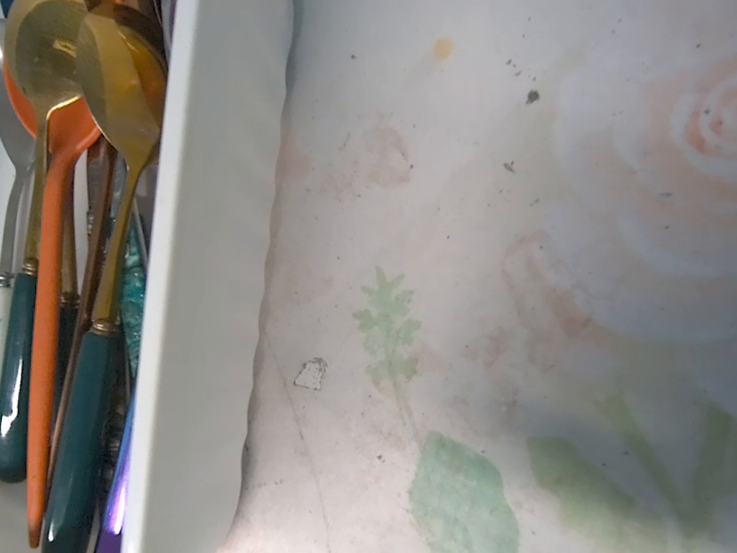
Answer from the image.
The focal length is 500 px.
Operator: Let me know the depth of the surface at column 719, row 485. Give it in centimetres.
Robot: 13.1
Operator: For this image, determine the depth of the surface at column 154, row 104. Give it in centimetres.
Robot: 17.3
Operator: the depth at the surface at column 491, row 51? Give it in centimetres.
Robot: 16.4
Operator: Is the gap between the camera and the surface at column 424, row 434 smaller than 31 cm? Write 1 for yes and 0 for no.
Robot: 1
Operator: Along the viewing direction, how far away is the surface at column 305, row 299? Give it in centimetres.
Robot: 17.2
